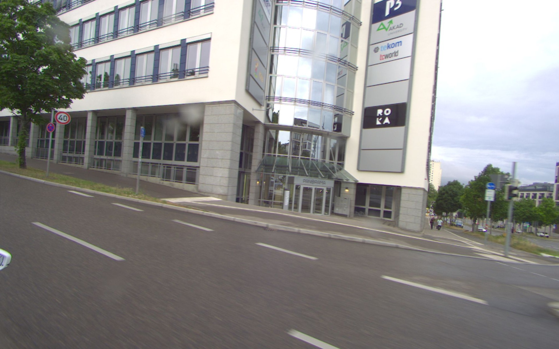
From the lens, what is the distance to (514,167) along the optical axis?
40.4 ft

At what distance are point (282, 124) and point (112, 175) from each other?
12563 millimetres

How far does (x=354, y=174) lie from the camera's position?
2290 cm

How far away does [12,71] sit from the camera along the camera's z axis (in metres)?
13.8

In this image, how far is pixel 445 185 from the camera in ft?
209

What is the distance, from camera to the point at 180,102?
17372mm

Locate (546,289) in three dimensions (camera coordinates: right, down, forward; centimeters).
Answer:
(595, 231, 643)

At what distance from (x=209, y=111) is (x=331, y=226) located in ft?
30.9

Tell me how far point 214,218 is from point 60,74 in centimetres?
1244

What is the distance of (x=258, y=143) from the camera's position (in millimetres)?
20578

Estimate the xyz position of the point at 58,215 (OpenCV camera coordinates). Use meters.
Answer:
(-5.30, 0.77, 6.85)

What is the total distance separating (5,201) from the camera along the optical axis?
7605mm

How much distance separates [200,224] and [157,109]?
1382 cm

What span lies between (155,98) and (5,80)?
277 inches

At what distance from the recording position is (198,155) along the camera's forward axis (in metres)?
19.3

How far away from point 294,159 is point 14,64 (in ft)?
54.1

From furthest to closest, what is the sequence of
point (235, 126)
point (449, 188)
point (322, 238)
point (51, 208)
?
point (449, 188) > point (235, 126) > point (322, 238) > point (51, 208)

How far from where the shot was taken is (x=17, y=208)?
709 centimetres

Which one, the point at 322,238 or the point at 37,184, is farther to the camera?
the point at 37,184

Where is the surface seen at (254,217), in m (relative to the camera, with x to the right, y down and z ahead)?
(-1.00, 1.31, 11.01)

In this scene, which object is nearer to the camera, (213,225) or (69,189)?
(213,225)

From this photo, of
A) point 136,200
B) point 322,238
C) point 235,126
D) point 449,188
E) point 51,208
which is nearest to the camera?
point 51,208

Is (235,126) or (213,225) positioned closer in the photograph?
(213,225)
